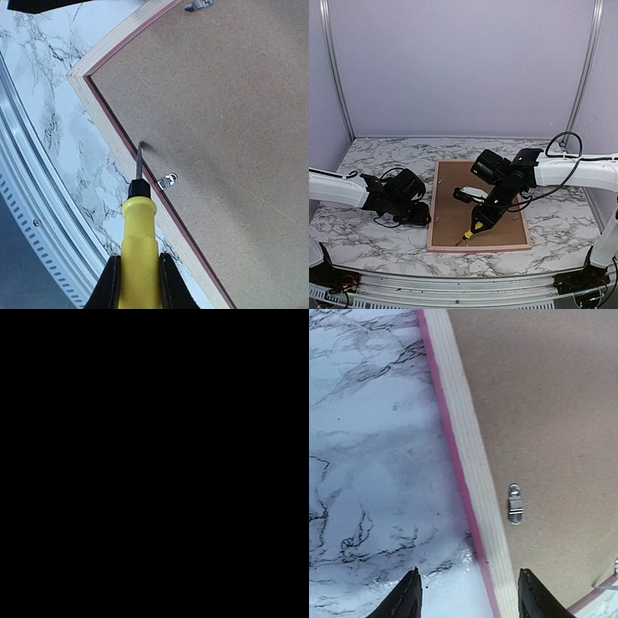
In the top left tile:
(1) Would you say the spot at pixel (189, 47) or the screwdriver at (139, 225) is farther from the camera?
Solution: spot at pixel (189, 47)
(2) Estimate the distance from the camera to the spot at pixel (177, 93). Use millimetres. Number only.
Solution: 160
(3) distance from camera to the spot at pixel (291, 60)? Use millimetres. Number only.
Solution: 130
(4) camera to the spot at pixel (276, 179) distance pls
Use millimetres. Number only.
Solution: 148
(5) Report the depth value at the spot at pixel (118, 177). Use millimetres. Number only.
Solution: 200
